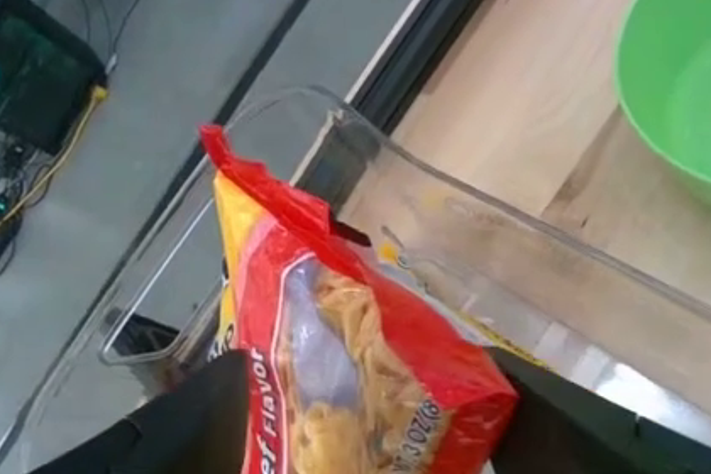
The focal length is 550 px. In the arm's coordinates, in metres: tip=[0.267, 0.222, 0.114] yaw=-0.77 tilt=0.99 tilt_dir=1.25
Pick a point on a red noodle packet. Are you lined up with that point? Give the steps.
Red noodle packet: at (358, 385)
Spot straight below the gripper: (370, 368)
Offset right in the image ≈ 0.006 m (measured parallel to the ground, though from here the point appears left of the landing spot)
Offset up in the image ≈ -0.009 m
Image right, in the arm's axes = (cos(yaw), sin(yaw)) = (cos(-0.77), sin(-0.77)) = (0.718, -0.696)
Image up, in the arm's axes = (-sin(yaw), cos(yaw)) = (0.696, 0.718)
Move = offset right · image right + offset up · image up = 0.006 · (0.718, -0.696) + (-0.009) · (0.696, 0.718) = (-0.002, -0.011) m
New position = tip + move = (0.267, 0.222) + (-0.002, -0.011) = (0.265, 0.211) m
Length of the move = √((-0.002)² + (-0.011)²) = 0.011 m
Lined up (within 0.02 m)? 0.011 < 0.02, so yes
